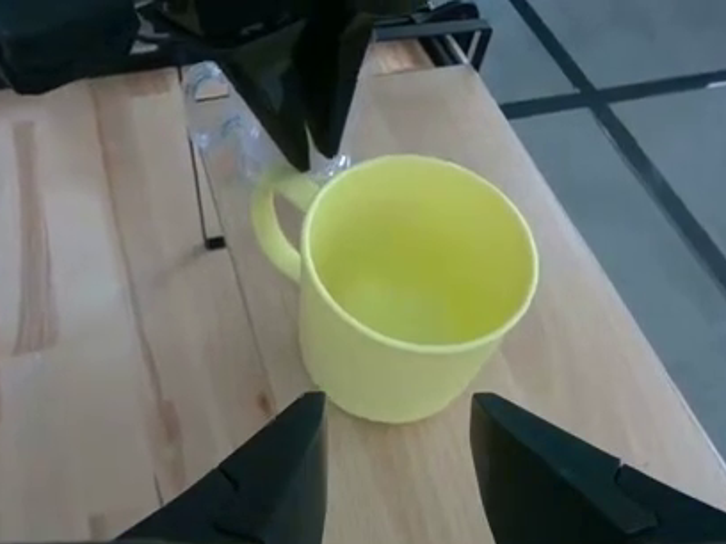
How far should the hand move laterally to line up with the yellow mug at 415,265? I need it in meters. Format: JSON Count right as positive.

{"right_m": 0.016}

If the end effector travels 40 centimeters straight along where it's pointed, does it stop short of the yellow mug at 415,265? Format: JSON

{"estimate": false}

